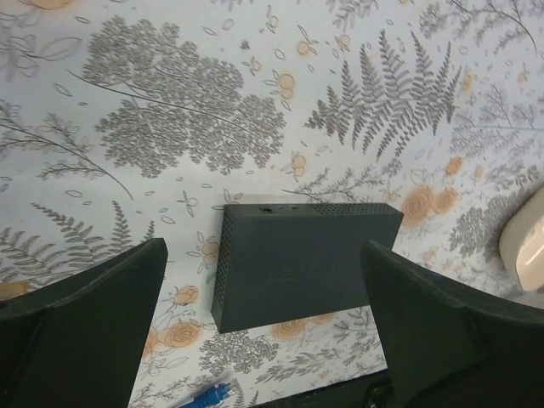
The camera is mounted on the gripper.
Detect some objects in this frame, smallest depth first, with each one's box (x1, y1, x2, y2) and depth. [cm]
1. black rectangular box: [212, 203, 403, 333], 25.3 cm
2. beige plastic object: [499, 188, 544, 292], 38.9 cm

